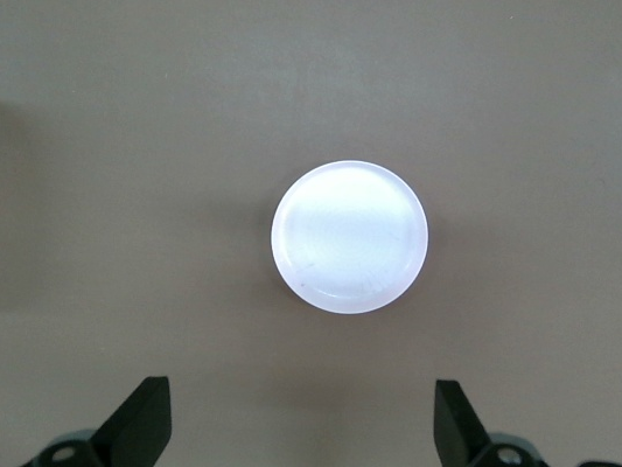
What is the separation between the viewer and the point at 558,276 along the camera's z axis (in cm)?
54.8

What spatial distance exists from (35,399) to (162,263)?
0.849ft

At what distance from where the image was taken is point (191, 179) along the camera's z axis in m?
0.543

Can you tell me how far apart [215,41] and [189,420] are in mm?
478

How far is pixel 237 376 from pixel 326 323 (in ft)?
0.446

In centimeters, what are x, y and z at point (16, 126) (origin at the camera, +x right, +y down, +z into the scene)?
(-34.2, -12.5, 53.9)

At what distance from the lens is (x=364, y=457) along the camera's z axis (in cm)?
61.1

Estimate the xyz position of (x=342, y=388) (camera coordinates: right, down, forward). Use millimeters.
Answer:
(42, 202, 591)

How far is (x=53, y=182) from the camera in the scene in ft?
1.808

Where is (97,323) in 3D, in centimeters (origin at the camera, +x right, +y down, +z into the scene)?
(-26.9, 11.4, 58.6)

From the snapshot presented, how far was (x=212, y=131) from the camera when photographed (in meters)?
0.531

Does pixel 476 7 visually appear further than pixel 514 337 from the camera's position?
No

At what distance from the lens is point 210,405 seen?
23.77 inches

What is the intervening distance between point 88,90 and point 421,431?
59.4 cm

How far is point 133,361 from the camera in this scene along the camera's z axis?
0.595m

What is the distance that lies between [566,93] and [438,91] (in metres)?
0.151

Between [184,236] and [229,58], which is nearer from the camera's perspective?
[229,58]

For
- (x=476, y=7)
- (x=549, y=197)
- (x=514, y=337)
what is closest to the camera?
(x=476, y=7)

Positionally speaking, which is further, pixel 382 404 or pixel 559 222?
pixel 382 404

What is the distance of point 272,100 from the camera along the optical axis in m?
0.520

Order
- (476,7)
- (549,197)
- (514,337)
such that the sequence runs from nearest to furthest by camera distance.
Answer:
(476,7)
(549,197)
(514,337)

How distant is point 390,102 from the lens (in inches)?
20.26

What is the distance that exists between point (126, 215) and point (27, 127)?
149 millimetres
